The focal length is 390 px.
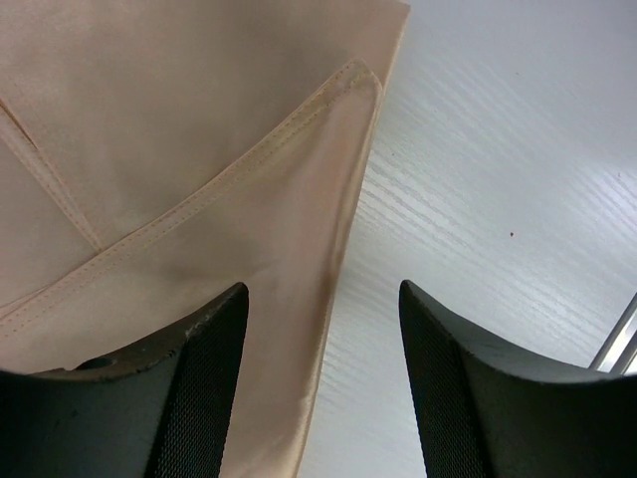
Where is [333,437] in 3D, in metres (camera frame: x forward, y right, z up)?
(0.193, 0.005, -0.098)

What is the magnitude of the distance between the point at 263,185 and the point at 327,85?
0.166 ft

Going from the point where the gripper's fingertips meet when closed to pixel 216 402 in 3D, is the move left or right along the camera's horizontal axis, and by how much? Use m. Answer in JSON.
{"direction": "left", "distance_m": 0.028}

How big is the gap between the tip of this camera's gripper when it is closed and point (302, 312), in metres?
0.032

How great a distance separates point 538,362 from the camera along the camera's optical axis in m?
0.077

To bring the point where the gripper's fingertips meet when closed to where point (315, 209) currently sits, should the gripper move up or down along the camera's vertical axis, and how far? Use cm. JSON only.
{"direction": "up", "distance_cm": 3.2}

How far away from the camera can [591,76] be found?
0.196 metres

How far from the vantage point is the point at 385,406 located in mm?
197

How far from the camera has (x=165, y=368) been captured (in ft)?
0.247

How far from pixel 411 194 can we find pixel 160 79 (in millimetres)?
117

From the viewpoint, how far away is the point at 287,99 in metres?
0.163

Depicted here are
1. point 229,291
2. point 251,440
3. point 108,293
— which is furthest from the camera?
point 251,440

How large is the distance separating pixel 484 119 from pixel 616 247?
0.111m

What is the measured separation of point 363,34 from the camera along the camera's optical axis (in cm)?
16.5

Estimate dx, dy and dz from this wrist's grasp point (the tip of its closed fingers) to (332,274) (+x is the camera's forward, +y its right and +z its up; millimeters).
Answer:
(29, 6, 3)

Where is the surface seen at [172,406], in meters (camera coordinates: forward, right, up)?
(0.078, -0.030, -0.033)

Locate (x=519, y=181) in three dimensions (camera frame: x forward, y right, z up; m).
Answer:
(0.196, 0.099, 0.030)

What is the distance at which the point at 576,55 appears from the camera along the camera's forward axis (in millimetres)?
193

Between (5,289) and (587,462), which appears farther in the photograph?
(5,289)

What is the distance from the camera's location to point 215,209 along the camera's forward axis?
0.536 ft

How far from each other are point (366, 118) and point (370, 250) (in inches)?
2.35

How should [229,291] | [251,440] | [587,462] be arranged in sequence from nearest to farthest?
[587,462]
[229,291]
[251,440]

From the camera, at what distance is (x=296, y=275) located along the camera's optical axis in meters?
0.174

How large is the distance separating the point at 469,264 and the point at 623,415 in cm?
16.0

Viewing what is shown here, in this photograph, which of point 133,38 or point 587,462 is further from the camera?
point 133,38

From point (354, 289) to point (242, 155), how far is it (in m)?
0.079
